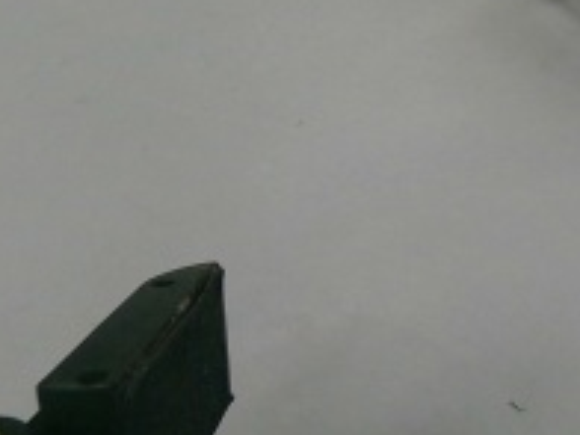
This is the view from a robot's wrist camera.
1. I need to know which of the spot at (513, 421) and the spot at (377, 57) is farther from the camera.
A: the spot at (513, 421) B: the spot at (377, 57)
B
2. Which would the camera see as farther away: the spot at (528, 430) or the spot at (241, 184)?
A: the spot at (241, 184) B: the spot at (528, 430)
A
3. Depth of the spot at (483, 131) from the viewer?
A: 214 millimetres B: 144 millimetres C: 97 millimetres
A
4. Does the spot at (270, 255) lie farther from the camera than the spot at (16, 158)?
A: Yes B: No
B
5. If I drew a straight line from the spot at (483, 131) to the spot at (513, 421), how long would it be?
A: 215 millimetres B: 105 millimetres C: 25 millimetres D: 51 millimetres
B
